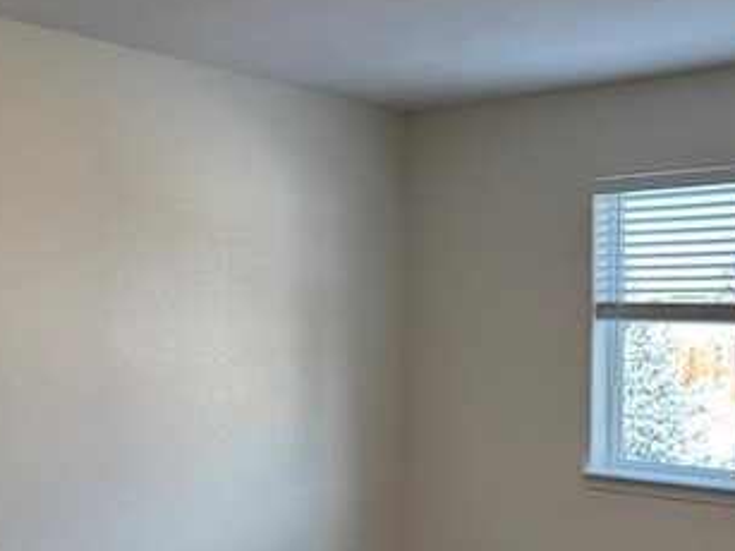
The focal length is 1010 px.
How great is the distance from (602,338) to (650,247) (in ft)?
1.41

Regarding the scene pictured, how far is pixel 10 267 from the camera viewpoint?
336cm

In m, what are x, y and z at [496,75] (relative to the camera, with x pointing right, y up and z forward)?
(0.51, 0.77, 3.98)

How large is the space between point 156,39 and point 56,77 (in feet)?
1.15

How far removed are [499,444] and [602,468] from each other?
0.51 m

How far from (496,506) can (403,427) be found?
23.7 inches

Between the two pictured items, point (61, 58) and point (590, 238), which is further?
point (590, 238)

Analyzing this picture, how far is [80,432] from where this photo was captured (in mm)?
3498

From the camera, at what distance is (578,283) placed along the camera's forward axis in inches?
165

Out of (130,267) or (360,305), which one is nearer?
(130,267)

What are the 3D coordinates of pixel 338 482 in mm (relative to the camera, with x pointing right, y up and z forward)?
(-124, -913, 4421)

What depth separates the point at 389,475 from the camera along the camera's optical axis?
4.67 metres

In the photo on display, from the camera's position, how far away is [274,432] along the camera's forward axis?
13.6 ft

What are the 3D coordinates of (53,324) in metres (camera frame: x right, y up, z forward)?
(-1.03, -0.17, 3.45)

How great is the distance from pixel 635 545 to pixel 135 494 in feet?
6.40

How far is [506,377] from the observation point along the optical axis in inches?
174

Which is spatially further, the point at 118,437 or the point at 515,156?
the point at 515,156

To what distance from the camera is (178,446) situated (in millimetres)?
3788

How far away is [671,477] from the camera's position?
388 cm

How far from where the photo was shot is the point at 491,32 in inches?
132

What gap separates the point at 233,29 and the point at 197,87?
1.71 feet
